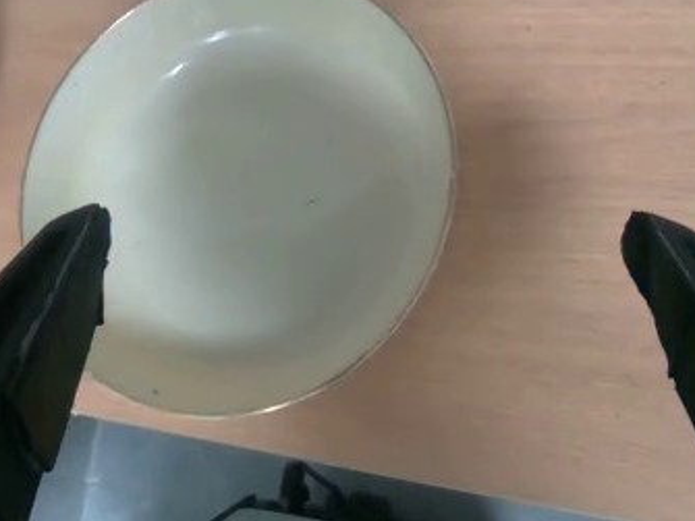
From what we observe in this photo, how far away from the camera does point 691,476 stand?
0.592 ft

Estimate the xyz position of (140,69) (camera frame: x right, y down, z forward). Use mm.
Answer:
(-74, -68, 239)

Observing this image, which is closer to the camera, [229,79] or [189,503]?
[229,79]

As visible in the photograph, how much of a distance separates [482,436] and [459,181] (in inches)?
3.01

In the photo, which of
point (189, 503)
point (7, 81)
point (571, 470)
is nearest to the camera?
point (571, 470)

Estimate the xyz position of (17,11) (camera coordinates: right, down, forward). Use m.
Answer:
(-0.138, -0.104, 0.278)

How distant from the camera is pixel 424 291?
208 millimetres

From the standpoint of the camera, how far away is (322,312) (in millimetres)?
214

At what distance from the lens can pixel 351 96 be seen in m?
0.231

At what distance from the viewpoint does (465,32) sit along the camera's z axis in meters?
0.227

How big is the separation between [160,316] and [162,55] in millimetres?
93

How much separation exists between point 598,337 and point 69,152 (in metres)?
0.181

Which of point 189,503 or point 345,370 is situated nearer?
point 345,370

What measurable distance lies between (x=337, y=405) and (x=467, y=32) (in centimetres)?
12.8

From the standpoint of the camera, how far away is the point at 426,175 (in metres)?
0.217

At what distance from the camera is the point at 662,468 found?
182 millimetres

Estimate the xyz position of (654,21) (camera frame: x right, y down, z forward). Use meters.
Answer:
(0.095, -0.074, 0.213)

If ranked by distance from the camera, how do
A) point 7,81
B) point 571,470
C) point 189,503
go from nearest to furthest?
point 571,470 → point 7,81 → point 189,503

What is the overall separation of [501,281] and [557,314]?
0.018 metres

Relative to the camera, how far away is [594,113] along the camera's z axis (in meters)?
0.210

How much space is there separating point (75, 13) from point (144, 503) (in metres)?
0.939

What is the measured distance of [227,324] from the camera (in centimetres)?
22.0
